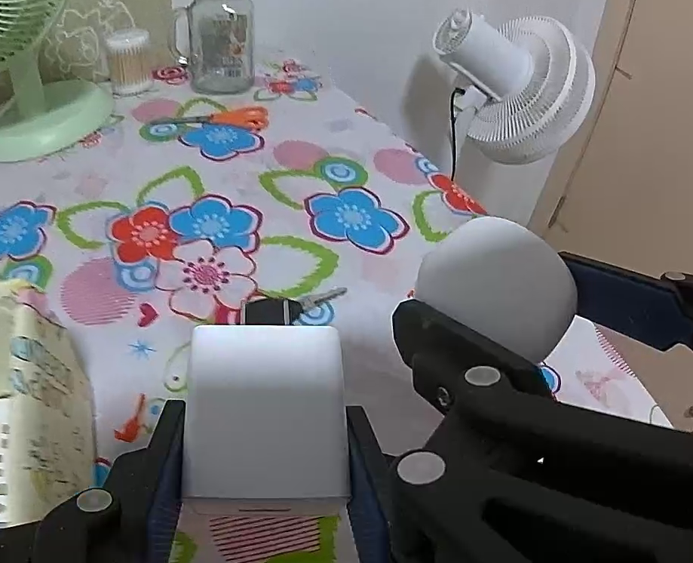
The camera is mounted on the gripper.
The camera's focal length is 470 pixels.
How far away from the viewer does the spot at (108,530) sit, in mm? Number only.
61

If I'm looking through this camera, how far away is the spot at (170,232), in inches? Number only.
13.3

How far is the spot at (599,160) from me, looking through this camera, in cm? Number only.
112.6

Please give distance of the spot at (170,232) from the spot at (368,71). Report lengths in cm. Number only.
57.9

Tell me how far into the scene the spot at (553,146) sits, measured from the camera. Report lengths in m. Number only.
0.687

